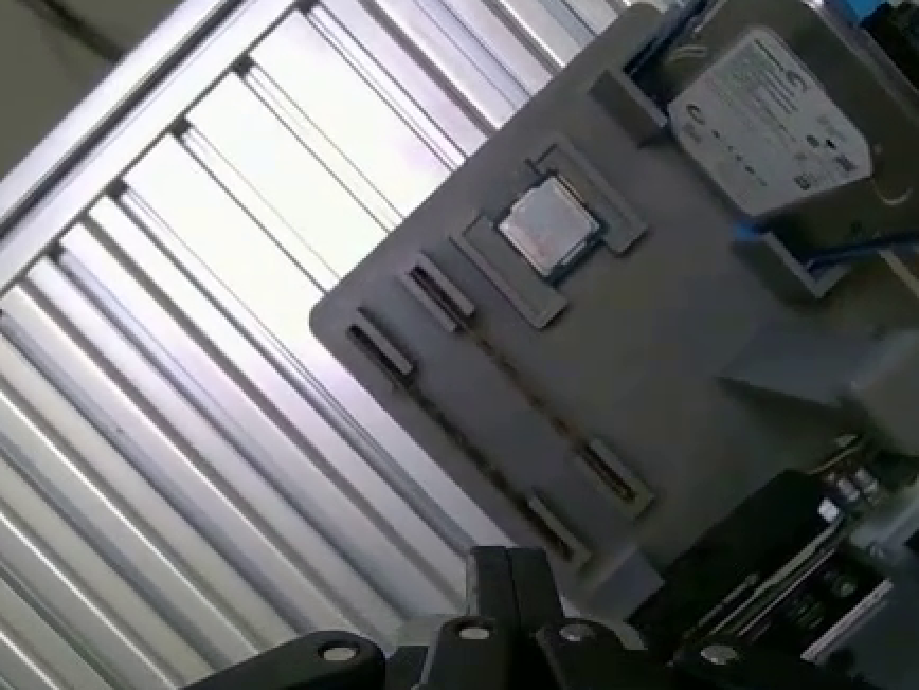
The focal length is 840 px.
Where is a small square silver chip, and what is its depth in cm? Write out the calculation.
Position in the image: (551, 227)
Edge pixels: (520, 197), (578, 255)
Span in pixels = √((578 - 520)² + (255 - 197)²) = 82 px
True span ≈ 3.5 cm
Depth = focal length · true span / span in pixels = 840 · 3.5 / 82 = 35.9 cm
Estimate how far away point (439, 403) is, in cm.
36.7
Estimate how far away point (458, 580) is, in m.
0.381
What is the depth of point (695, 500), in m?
0.371
